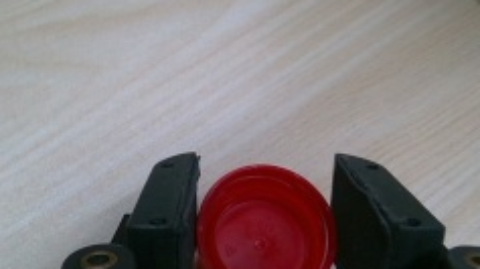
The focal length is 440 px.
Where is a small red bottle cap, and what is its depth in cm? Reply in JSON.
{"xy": [266, 251], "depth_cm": 9.2}
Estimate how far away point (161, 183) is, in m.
0.089
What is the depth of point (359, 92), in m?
0.147
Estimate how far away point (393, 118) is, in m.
0.144
